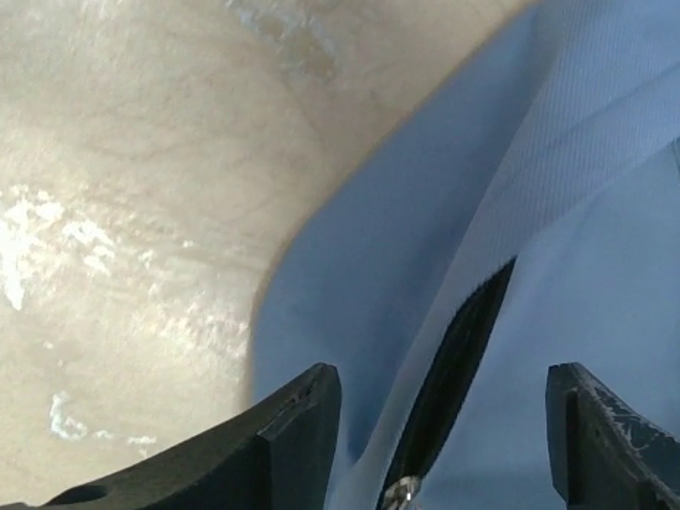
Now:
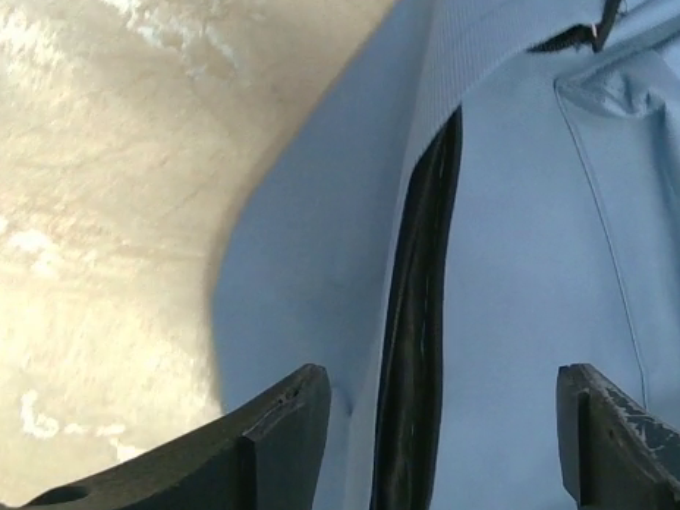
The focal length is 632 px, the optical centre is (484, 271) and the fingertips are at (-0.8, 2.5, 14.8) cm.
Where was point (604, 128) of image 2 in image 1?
out of view
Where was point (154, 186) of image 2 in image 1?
[227, 187]
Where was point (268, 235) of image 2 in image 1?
[332, 254]
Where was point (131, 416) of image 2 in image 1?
[164, 427]
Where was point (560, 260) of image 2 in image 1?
[645, 318]
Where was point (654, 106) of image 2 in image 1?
out of view
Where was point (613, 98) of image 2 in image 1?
out of view
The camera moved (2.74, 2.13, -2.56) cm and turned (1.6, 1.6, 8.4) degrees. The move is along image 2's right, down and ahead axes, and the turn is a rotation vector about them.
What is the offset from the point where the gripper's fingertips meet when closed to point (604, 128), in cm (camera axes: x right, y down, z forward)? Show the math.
Same point in image 1: out of view, so can't triangulate
Depth ≈ 27.8 cm
Right of the camera = (x - centre x) × depth / focal length = (604 - 484) × 27.8 / 632 = 5.3 cm
Down from the camera = (y - centre y) × depth / focal length = (128 - 271) × 27.8 / 632 = -6.3 cm
Offset = (right, down, depth) - fingertips = (5.3, -6.3, 27.8) - (-0.8, 2.5, 14.8) = (6.1, -8.8, 13.0) cm
Would closing now pinch that exact spot? no
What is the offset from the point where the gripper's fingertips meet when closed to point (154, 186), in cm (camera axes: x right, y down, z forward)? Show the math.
Same point in image 1: (227, 187)
Lens distortion: small
Without the rotation = (227, 187) rotated by (-1.6, -1.6, -8.4) degrees = (199, 244)
Parallax in y = 244 - 186 = 58 px
Pixels from centre = 244 - 271 = -27 px
Depth = (focal length × move down - pixels from centre × move ahead) / parallax = (632 × 2.13 - (-27) × (-2.56)) / 58 = (1346.16 - 69.12) / 58 = 1277.04 / 58 = 22.0 cm
Right of the camera = (x - centre x) × depth / focal length = (154 - 484) × 22.0 / 632 = -11.5 cm
Down from the camera = (y - centre y) × depth / focal length = (186 - 271) × 22.0 / 632 = -3.0 cm
Offset = (right, down, depth) - fingertips = (-11.5, -3.0, 22.0) - (-0.8, 2.5, 14.8) = (-10.7, -5.5, 7.2) cm
Would closing now pinch that exact spot? no
